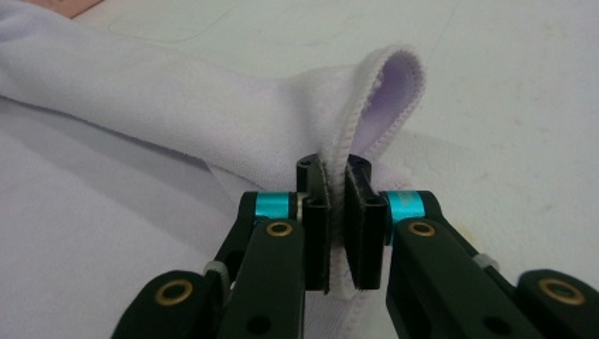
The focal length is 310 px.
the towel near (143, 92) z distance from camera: 18.7cm
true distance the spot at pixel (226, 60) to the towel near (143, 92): 8.2cm
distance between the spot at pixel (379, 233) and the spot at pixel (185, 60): 18.4cm
